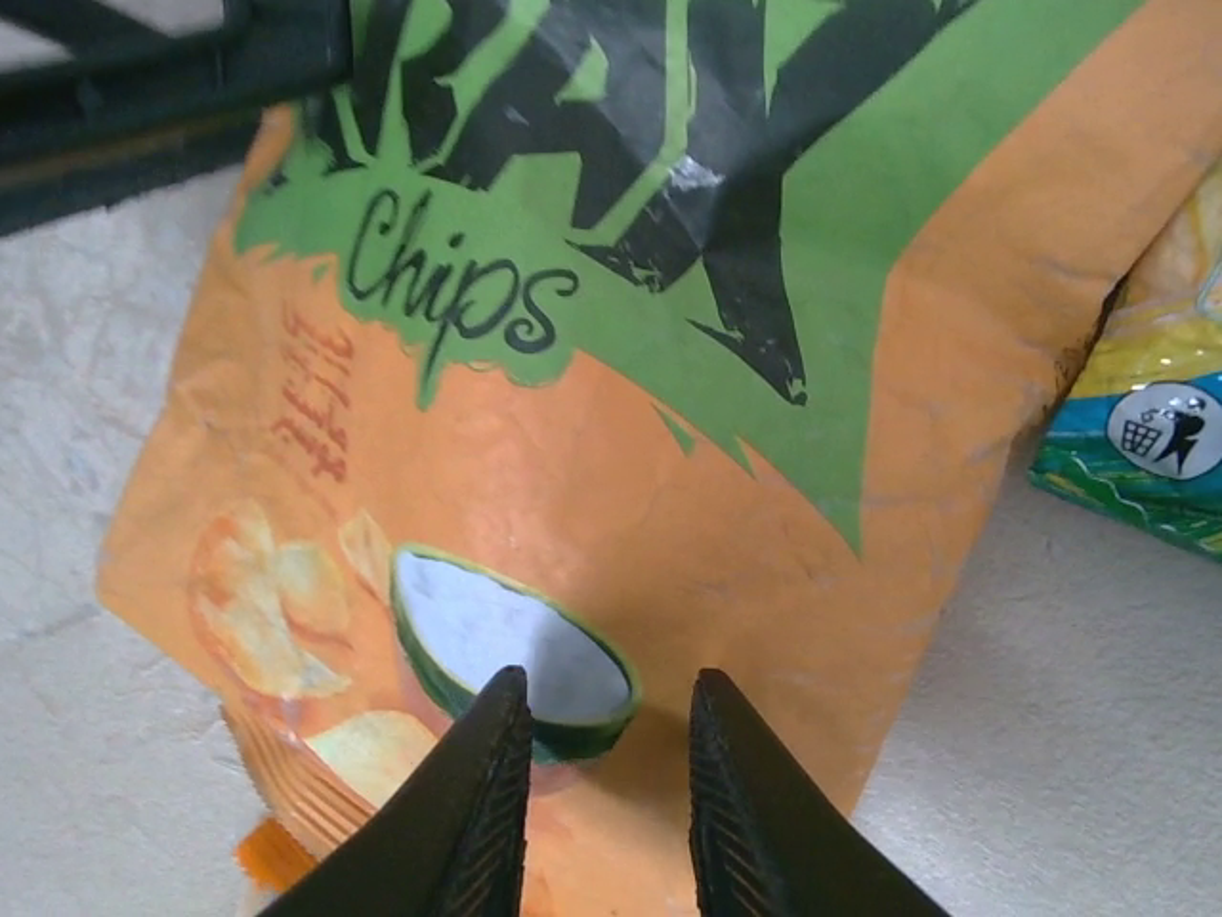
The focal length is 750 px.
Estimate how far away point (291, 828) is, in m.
0.144
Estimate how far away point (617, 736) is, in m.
0.107
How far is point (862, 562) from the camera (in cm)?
10.2
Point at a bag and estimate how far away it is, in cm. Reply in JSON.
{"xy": [625, 335], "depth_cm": 9.8}
